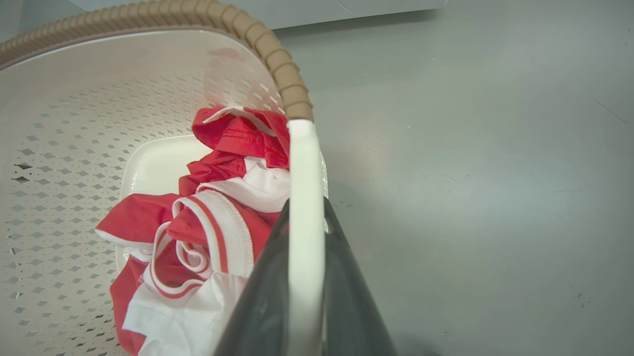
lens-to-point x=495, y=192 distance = 25cm.
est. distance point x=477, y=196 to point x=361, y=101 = 16cm.
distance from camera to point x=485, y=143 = 26cm.
